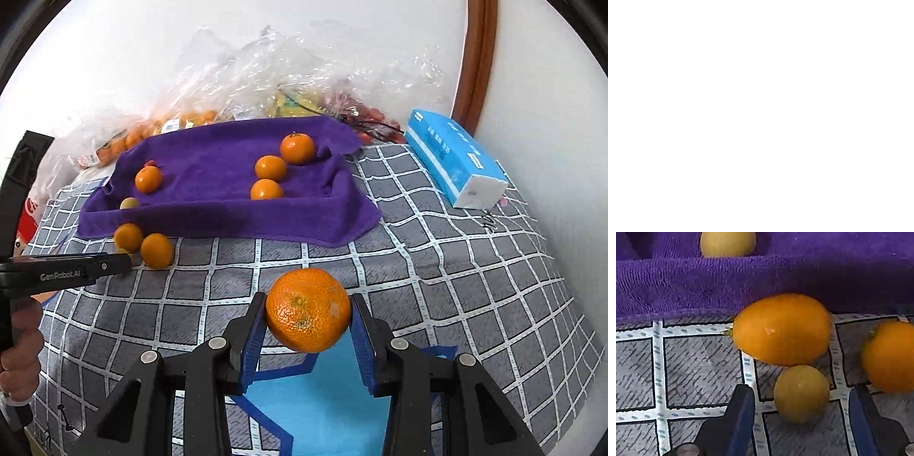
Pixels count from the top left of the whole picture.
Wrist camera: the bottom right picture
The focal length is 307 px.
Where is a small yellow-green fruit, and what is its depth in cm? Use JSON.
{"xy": [802, 393], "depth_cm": 12.0}
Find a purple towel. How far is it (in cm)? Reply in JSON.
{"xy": [831, 279], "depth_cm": 13.1}
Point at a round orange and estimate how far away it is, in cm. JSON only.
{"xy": [897, 357], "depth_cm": 12.8}
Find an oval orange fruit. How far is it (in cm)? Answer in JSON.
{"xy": [782, 327], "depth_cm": 12.2}
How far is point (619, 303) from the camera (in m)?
0.12
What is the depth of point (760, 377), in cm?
13.7
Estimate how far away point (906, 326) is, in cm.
13.4
